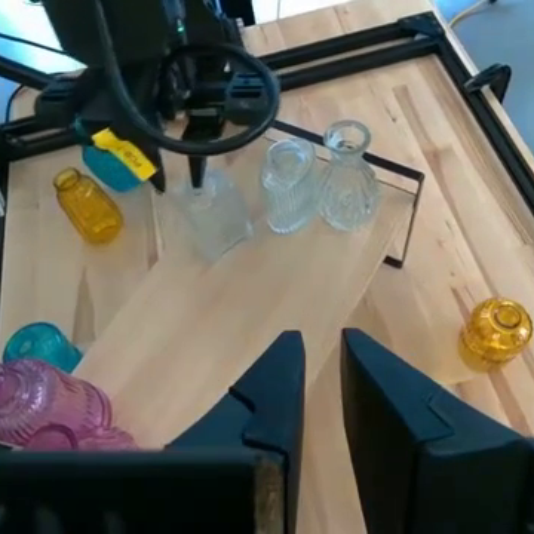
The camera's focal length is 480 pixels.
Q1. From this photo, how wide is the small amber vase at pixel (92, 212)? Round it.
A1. For the small amber vase at pixel (92, 212), the width is 6 centimeters.

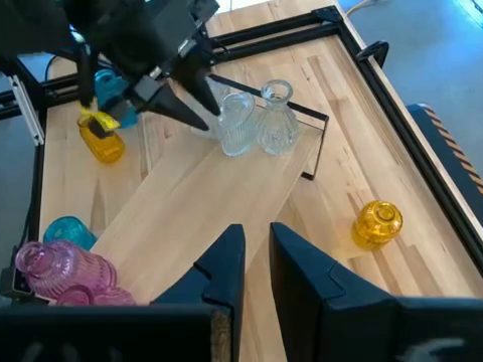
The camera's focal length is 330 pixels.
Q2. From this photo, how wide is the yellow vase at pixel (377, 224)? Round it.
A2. For the yellow vase at pixel (377, 224), the width is 6 centimeters.

